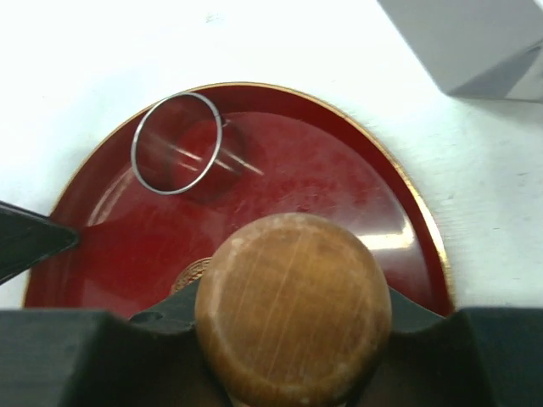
**Question:** At what distance from the camera does point <534, 65> appear, in cm?
**Answer:** 20 cm

**Question:** Range to point <283, 233>, in cm?
**Answer:** 8 cm

**Question:** So how far away from us is point <364, 80> in this picture, in cm?
**Answer:** 24 cm

**Question:** Could you estimate how far point <361, 356> is from the camera, in cm?
**Answer:** 7 cm

